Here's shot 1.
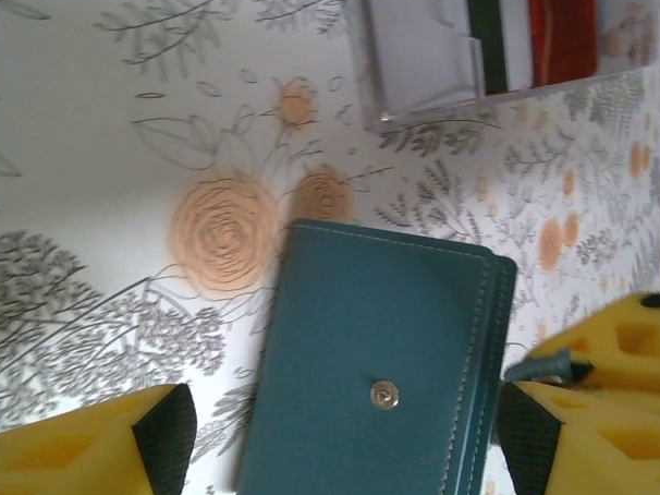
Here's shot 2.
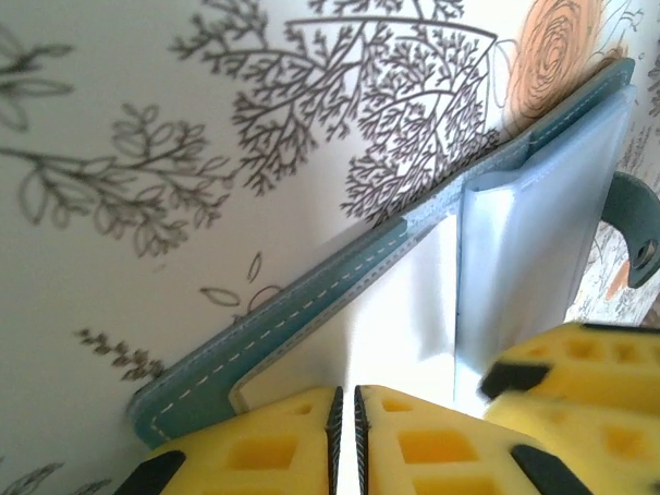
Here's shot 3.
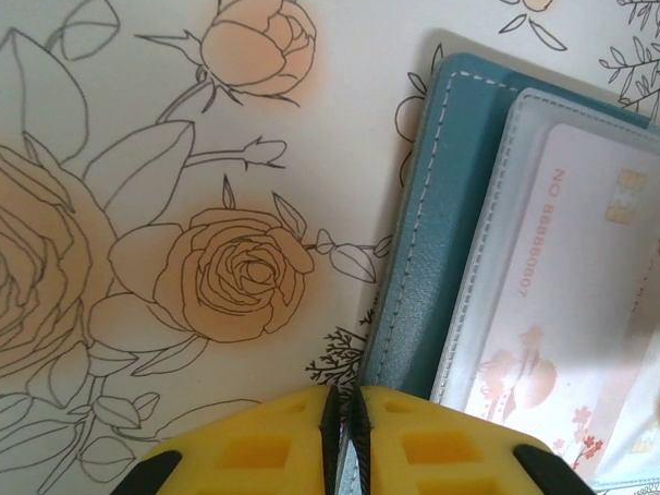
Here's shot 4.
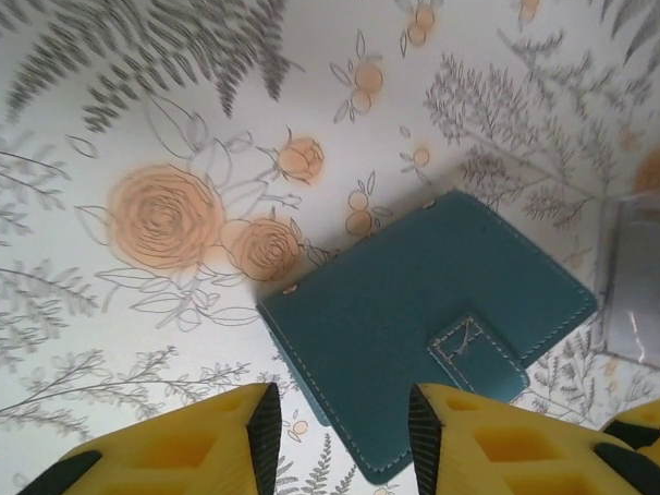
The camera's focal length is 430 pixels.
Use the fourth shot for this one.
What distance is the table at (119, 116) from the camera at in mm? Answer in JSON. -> {"answer_mm": 146}
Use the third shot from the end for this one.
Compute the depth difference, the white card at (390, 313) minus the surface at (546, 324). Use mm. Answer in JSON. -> {"answer_mm": -64}
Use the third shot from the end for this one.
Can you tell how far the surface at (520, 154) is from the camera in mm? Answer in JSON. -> {"answer_mm": 104}
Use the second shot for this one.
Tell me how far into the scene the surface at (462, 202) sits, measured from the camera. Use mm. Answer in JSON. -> {"answer_mm": 98}
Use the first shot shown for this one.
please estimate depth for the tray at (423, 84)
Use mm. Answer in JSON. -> {"answer_mm": 171}
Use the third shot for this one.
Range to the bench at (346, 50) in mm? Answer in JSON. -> {"answer_mm": 75}
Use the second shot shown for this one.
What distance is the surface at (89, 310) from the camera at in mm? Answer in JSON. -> {"answer_mm": 53}
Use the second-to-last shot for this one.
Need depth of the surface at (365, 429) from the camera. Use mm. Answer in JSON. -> {"answer_mm": 76}
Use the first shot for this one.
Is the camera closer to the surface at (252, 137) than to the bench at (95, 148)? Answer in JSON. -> {"answer": false}
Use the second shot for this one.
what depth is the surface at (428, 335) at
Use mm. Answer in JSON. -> {"answer_mm": 117}
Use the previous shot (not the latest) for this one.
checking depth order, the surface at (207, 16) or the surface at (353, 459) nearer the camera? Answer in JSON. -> {"answer": "surface at (207, 16)"}
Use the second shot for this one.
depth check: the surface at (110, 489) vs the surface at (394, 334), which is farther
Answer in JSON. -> {"answer": "surface at (394, 334)"}
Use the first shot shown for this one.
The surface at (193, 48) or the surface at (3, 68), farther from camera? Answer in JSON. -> {"answer": "surface at (193, 48)"}
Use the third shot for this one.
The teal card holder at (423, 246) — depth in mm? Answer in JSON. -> {"answer_mm": 86}
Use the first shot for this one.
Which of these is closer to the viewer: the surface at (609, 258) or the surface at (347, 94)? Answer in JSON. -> {"answer": "surface at (347, 94)"}
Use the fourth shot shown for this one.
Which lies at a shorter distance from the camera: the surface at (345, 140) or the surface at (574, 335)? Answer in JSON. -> {"answer": "surface at (345, 140)"}
